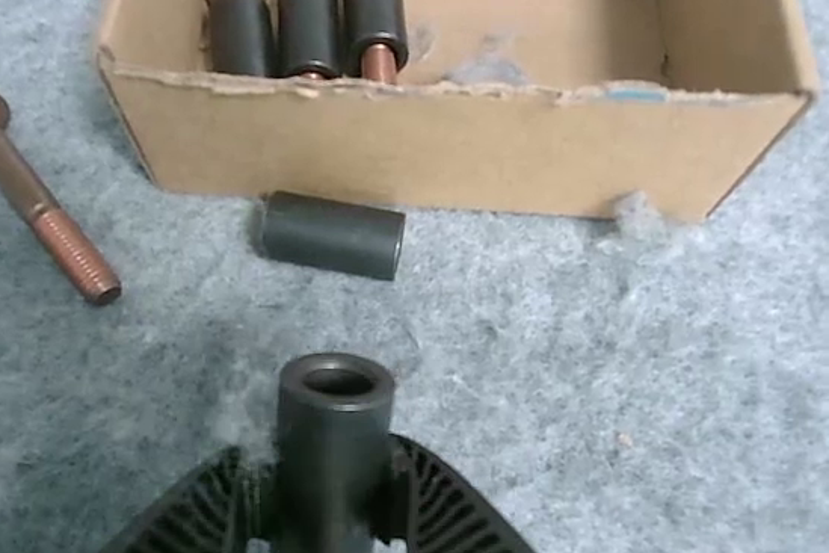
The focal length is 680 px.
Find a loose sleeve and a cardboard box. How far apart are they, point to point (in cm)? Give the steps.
Loose sleeve: pixel (332, 236), depth: about 16.6 cm
Cardboard box: pixel (467, 147), depth: about 15.8 cm
Offset in the image plane: about 3.7 cm
Depth offset = 16.6 - 15.8 = 0.8 cm
Total distance = sqrt(offset in the image plane^2 + depth offset^2) = sqrt(3.7^2 + 0.8^2) = 3.8 cm
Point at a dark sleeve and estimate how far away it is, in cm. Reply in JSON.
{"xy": [334, 426], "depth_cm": 10.2}
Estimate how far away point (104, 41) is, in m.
0.140
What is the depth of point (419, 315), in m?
0.172
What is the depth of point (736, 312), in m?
0.174
